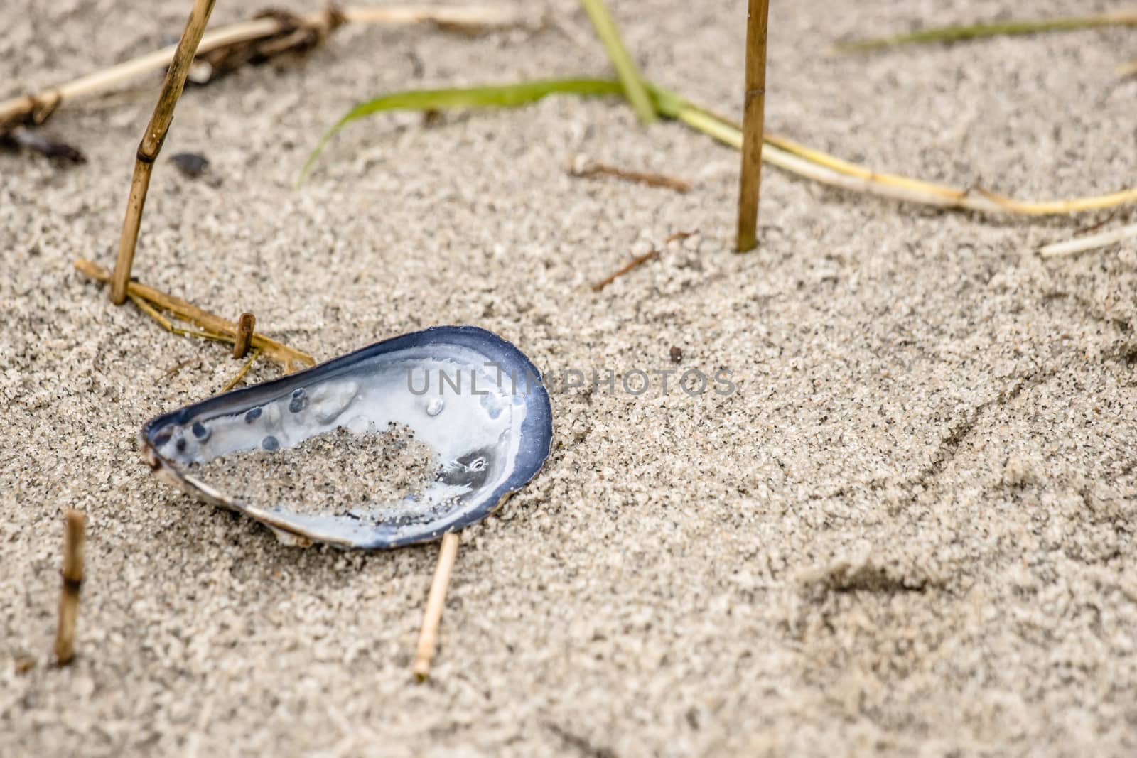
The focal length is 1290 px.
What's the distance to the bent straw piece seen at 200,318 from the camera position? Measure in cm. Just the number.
20.0
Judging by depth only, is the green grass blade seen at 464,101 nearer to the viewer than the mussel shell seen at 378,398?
No
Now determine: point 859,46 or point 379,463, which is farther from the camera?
point 859,46
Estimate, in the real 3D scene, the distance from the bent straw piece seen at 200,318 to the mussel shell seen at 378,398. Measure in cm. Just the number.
3.5
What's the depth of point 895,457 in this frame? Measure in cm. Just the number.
18.2
